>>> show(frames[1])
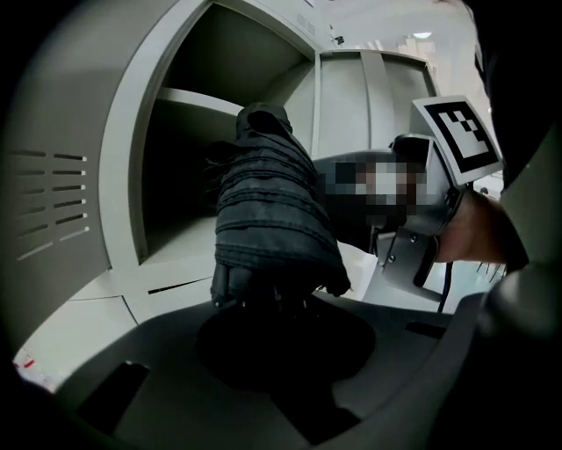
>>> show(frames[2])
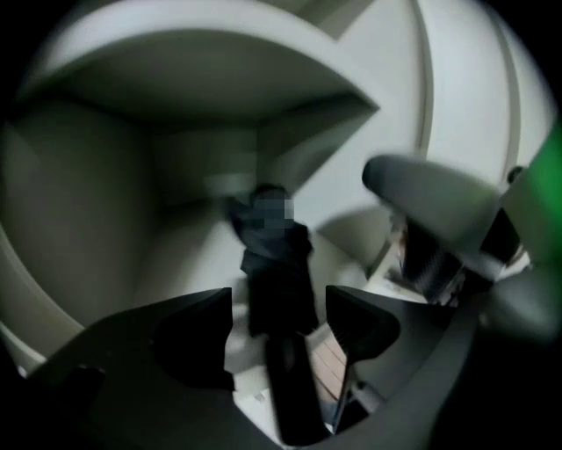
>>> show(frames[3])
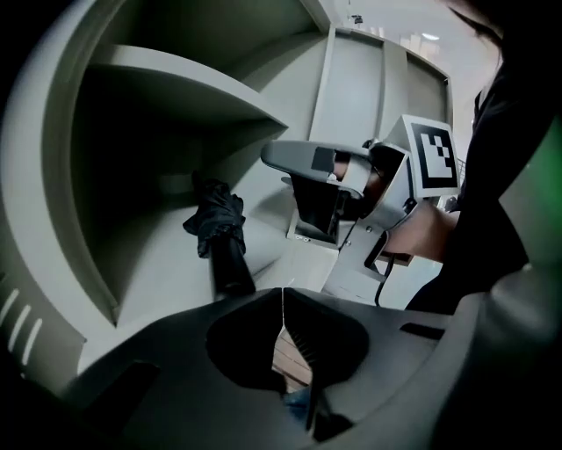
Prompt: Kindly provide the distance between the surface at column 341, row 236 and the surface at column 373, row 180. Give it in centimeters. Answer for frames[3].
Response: approximately 5.7 cm

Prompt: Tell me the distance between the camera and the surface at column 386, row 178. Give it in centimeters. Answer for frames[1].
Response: approximately 7.6 cm

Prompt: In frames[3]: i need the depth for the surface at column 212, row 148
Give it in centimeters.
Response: approximately 33.2 cm

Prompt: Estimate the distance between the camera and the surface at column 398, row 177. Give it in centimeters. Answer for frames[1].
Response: approximately 7.2 cm

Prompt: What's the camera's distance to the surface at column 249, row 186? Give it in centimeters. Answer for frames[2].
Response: approximately 41.3 cm

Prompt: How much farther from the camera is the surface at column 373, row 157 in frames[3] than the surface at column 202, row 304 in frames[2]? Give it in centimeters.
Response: 3.0 cm

